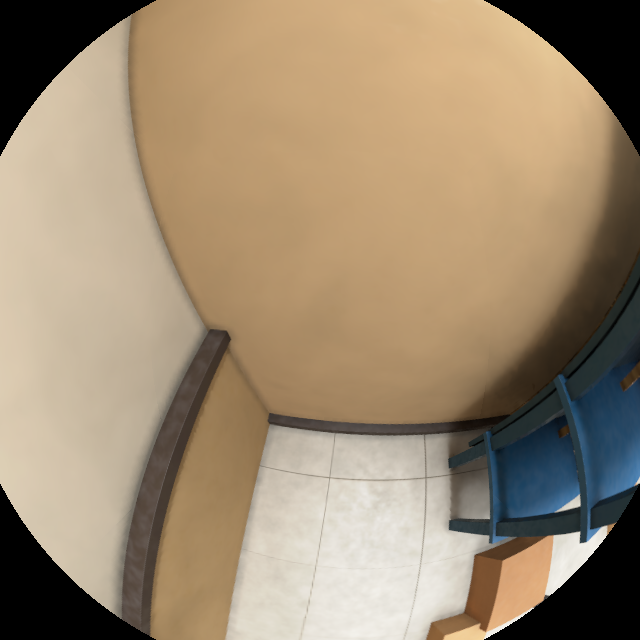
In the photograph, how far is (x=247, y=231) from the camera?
46.4 cm

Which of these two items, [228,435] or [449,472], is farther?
[449,472]

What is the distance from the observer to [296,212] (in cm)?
42.1

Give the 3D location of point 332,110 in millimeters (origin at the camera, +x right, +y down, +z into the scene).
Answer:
(23, -377, 260)

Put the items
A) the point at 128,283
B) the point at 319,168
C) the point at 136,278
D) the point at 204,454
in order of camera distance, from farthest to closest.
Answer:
1. the point at 204,454
2. the point at 136,278
3. the point at 128,283
4. the point at 319,168

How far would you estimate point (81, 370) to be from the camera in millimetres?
250

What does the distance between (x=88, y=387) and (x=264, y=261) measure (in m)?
0.542

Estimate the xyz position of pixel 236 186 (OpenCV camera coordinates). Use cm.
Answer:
(-18.2, -29.0, 38.5)

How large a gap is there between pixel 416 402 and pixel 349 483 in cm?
63.4

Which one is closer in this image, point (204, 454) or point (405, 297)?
point (405, 297)

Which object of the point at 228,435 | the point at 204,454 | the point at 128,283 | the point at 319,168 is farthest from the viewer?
the point at 228,435

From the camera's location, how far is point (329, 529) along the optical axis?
0.810 m

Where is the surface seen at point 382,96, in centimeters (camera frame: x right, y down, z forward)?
(11.1, -39.6, 22.4)

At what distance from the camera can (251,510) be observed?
2.920 ft

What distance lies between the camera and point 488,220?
1.134 feet

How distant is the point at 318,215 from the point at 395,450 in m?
1.352

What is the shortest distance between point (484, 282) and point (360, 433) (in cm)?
112.7

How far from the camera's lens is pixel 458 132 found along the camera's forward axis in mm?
237

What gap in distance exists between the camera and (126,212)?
33.6 centimetres

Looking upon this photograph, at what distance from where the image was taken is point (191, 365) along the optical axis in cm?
63.3

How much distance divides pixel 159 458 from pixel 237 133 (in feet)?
2.681

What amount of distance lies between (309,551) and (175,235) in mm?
1579

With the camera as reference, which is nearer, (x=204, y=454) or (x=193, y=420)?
(x=193, y=420)
